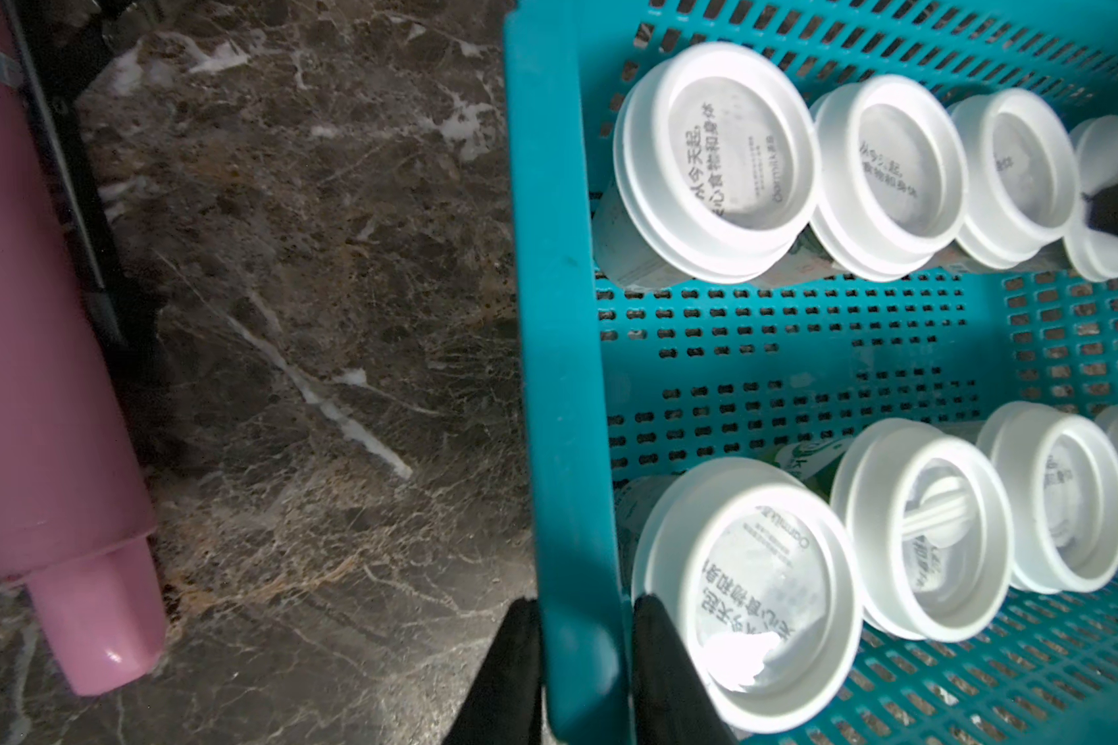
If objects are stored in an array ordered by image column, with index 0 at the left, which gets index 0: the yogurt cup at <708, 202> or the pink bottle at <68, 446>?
the pink bottle
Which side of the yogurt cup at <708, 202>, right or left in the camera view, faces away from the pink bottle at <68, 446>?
right
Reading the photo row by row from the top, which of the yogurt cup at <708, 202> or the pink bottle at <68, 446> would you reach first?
the yogurt cup
